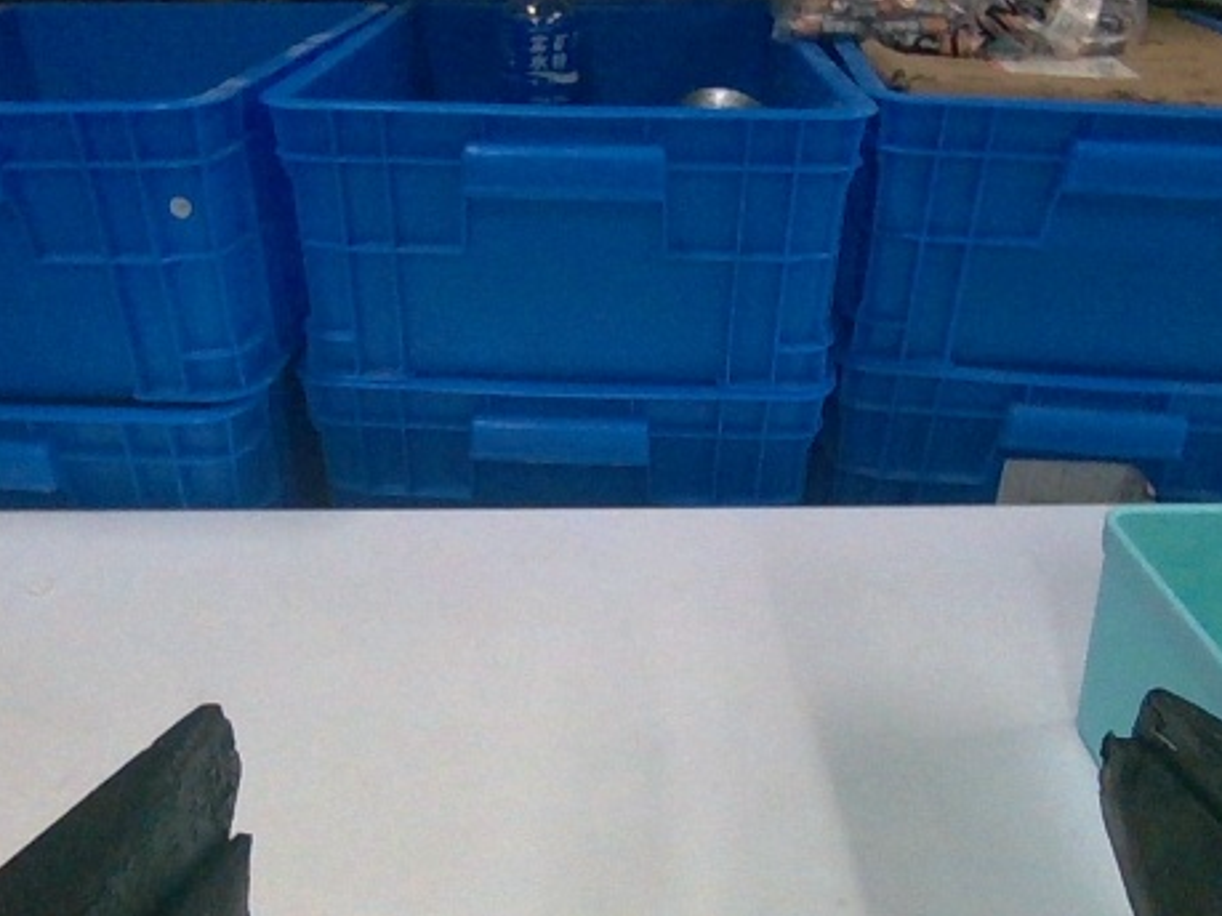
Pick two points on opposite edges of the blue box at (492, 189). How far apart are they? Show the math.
Physical size ≈ 28.7 cm
Opposite edges: (296, 188), (841, 193)
Size in pixels = √((841 - 296)² + (193 - 188)²) = 545 px
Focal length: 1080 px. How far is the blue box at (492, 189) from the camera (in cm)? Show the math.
Depth = focal length × physical size / size in pixels = 1080 × 28.7 / 545 = 56.9 cm
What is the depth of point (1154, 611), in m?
0.378
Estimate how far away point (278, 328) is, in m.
0.610
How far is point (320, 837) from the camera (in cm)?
40.3
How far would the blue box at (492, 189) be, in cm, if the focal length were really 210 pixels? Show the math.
Depth = focal length × physical size / size in pixels = 210 × 28.7 / 545 = 11.1 cm
